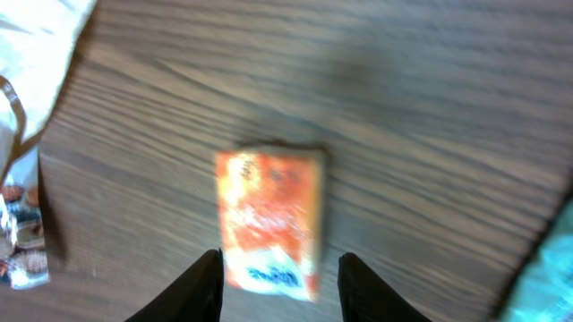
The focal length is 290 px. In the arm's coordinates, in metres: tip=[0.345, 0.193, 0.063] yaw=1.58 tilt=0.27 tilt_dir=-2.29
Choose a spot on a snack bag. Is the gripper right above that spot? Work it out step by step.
Snack bag: at (269, 177)
Spot straight below the gripper: (303, 211)
Offset right in the image ≈ -0.017 m
Offset up in the image ≈ 0.015 m
Image right, in the arm's axes = (cos(yaw), sin(yaw)) = (cos(1.58), sin(1.58)) = (-0.009, 1.000)
Image up, in the arm's axes = (-sin(yaw), cos(yaw)) = (-1.000, -0.009)
Move = offset right × image right + offset up × image up = -0.017 × (-0.009, 1.000) + 0.015 × (-1.000, -0.009) = (-0.015, -0.017) m
Goal = tip + move = (0.345, 0.193) + (-0.015, -0.017) = (0.330, 0.176) m
Length of the move = √((-0.015)² + (-0.017)²) = 0.023 m
Lined up (within 0.02 m)? 0.023 ≥ 0.02, so no
